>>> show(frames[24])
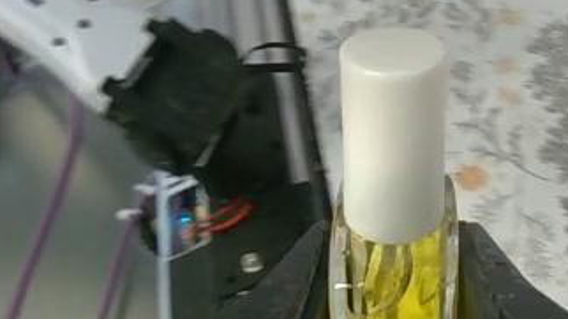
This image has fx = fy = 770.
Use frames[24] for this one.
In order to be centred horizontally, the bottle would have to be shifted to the left.
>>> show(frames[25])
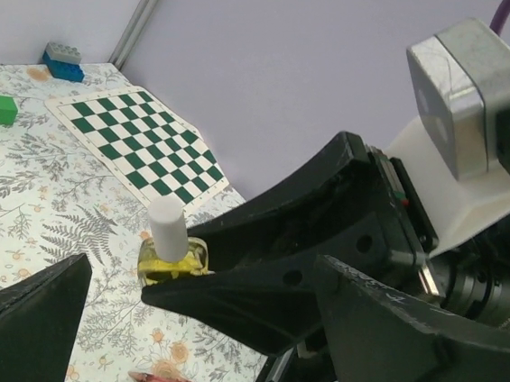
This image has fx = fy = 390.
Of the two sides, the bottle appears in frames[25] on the left.
